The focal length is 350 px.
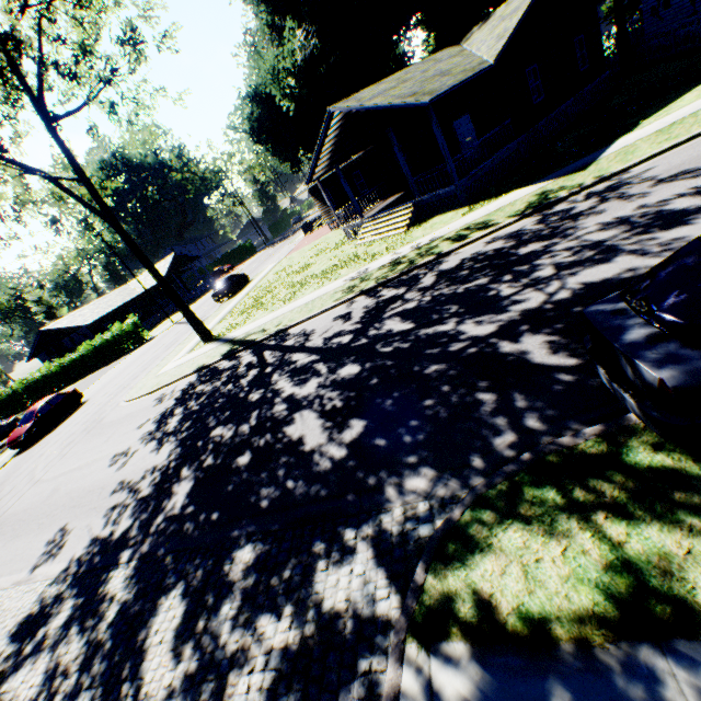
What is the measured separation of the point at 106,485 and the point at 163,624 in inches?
275

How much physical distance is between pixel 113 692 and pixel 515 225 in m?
13.4

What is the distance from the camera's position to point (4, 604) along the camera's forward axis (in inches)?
300

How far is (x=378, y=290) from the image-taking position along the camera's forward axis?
40.9 ft

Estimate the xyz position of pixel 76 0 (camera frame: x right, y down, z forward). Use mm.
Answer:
(-11785, -15031, 15055)

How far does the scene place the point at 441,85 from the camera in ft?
47.3

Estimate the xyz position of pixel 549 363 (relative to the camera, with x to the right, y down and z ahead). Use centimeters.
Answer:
(308, 20, 544)

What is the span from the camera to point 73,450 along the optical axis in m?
15.4

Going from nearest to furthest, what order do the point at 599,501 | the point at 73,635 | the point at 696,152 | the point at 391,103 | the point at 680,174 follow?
the point at 599,501 → the point at 73,635 → the point at 680,174 → the point at 696,152 → the point at 391,103

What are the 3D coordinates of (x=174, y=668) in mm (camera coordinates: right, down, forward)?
(-2151, 3894, 4289)

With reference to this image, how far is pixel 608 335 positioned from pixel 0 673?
10.4 m

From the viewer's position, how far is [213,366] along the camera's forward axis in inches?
606

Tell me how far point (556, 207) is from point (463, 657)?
1143 cm

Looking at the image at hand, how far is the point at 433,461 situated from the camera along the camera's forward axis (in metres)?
4.96

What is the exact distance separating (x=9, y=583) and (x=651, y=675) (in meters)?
12.2

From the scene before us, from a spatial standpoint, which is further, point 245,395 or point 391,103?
point 391,103

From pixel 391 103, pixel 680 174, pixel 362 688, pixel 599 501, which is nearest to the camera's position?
pixel 362 688

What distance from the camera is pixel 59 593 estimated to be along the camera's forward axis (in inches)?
273

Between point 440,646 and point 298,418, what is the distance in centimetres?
523

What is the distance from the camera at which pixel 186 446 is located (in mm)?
9695

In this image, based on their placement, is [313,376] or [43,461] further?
[43,461]

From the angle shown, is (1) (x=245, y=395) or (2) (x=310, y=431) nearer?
(2) (x=310, y=431)

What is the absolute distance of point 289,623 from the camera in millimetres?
4039
